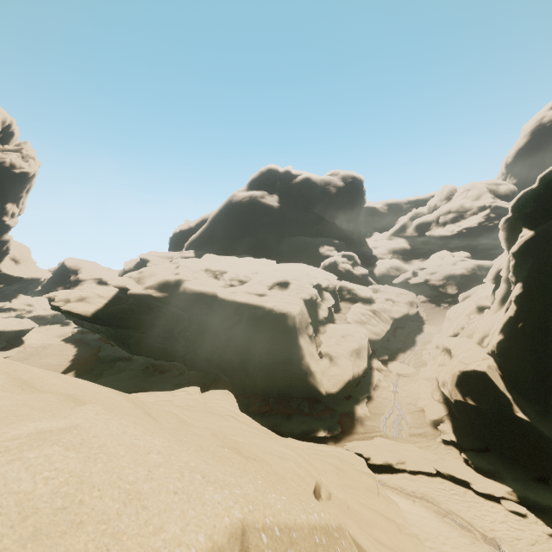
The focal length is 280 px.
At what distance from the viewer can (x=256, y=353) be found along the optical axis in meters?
25.7

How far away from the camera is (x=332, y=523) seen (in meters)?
0.97

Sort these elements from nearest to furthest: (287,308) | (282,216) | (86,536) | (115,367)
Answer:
1. (86,536)
2. (287,308)
3. (115,367)
4. (282,216)

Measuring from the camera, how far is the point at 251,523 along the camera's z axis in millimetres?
550

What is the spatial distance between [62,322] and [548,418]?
9600 centimetres

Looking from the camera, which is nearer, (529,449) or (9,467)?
(9,467)

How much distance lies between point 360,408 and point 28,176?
75891 millimetres

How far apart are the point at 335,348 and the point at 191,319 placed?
15.6 metres

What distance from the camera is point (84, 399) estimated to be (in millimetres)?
2328

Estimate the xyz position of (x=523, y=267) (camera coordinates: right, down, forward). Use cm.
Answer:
(1598, -53, 1778)

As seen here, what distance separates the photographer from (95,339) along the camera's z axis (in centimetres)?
5638

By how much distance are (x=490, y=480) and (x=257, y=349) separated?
17955 mm

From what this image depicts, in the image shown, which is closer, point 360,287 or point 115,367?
point 360,287

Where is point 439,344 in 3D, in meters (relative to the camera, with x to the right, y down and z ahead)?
(15.84, 6.65, 26.75)

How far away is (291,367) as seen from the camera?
80.9ft

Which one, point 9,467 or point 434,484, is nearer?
point 9,467

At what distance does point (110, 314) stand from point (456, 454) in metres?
34.3

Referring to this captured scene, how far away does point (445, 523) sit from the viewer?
13.1 m

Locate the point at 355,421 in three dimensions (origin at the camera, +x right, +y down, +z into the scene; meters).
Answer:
(6.49, 11.82, 22.45)

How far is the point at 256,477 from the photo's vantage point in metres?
0.90

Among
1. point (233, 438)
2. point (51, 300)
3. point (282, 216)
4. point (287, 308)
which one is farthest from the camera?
point (282, 216)

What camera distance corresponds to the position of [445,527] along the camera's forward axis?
41.9 feet

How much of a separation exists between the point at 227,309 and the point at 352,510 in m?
23.1
